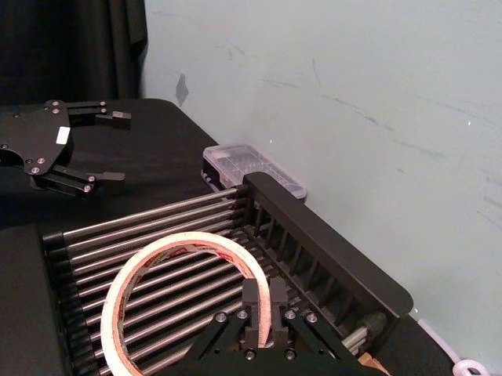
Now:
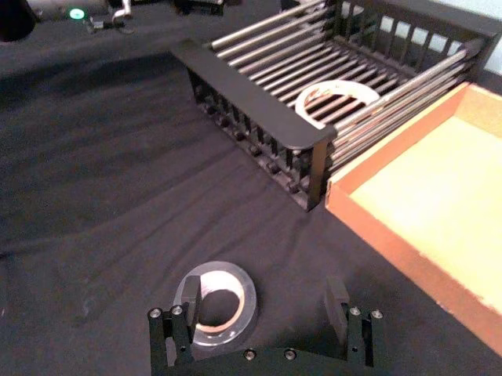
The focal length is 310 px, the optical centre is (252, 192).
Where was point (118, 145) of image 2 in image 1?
out of view
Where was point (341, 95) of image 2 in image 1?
hidden
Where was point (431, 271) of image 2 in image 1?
out of view
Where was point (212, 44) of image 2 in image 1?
[64, 234]
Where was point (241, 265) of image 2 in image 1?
out of view
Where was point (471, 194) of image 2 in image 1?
out of view
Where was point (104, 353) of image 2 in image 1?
out of view
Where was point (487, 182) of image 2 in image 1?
out of view
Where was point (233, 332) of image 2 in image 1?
out of view
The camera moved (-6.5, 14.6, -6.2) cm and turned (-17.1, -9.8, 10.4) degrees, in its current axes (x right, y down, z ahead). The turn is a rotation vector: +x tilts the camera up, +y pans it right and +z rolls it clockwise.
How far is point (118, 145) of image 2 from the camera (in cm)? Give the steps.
Same point in image 1: out of view, so can't triangulate
Depth by eye ≈ 37.4 cm
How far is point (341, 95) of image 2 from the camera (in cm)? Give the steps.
Same point in image 1: hidden, so can't triangulate
Depth by eye ≈ 37.1 cm
